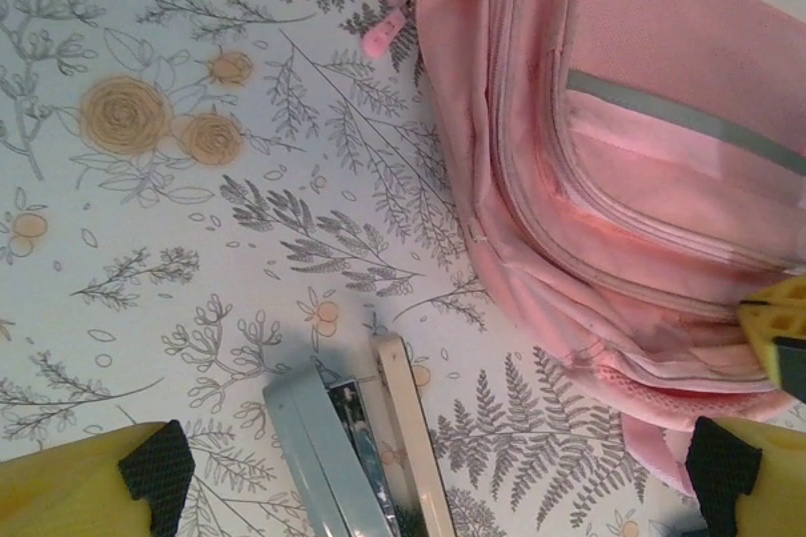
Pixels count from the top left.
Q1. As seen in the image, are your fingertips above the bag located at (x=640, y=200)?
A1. No

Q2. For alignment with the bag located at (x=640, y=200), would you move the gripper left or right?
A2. Right

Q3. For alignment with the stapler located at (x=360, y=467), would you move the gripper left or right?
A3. Left

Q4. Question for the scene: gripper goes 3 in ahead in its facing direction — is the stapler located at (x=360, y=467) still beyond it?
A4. Yes

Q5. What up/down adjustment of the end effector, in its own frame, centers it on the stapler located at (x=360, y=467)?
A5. 11 cm down

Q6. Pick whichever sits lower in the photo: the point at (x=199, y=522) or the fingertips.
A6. The point at (x=199, y=522)

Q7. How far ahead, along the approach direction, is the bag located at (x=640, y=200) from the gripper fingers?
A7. ~17 cm

